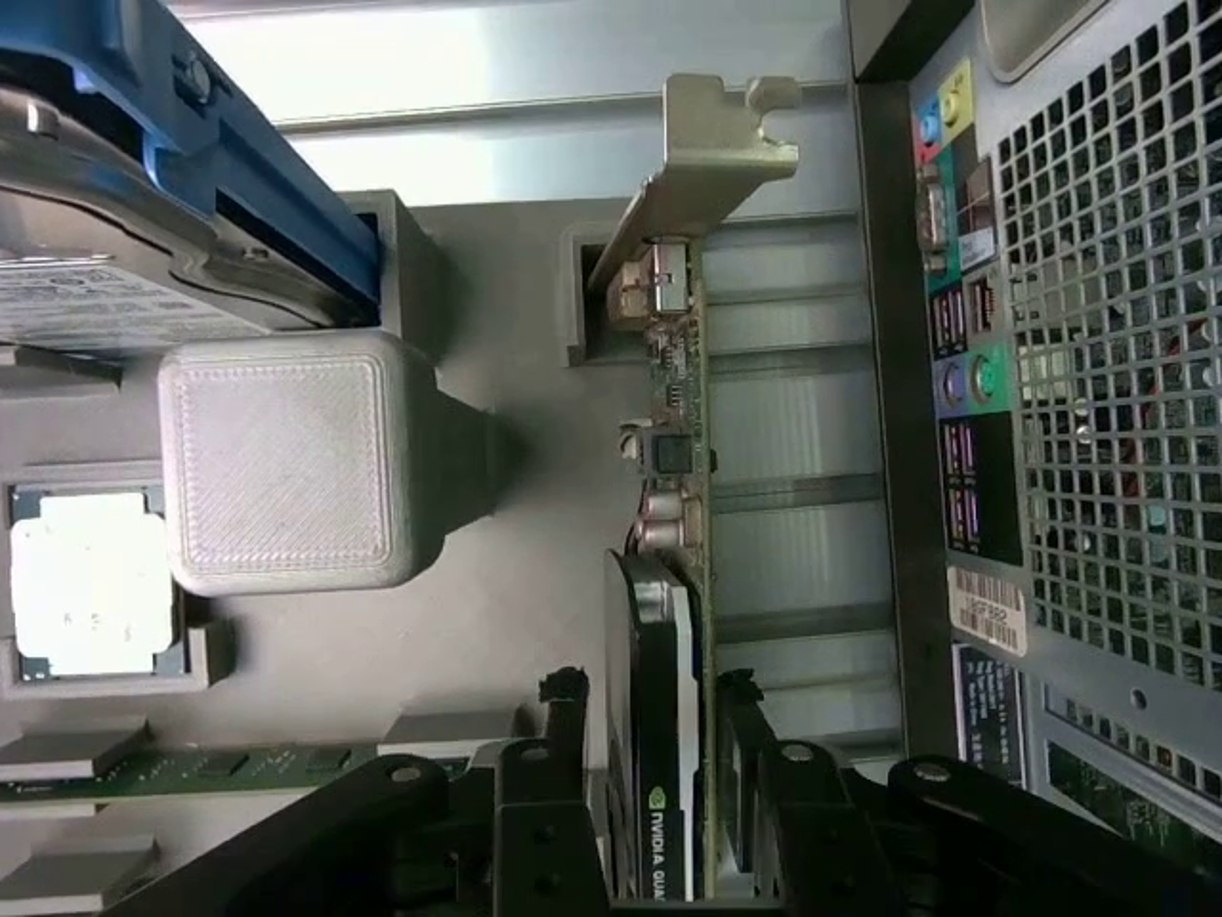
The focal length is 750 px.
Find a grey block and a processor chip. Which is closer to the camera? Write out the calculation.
Grey block: at (296, 461), depth ≈ 8.1 cm
Processor chip: at (84, 583), depth ≈ 20.3 cm
Depths: 8.1 < 20.3
Answer: grey block
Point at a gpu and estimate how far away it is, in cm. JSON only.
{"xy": [674, 447], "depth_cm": 15.1}
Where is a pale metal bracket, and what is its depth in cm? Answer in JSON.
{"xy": [701, 146], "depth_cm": 10.2}
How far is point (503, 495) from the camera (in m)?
0.222
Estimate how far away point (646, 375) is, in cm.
22.3
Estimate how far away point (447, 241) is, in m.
0.221
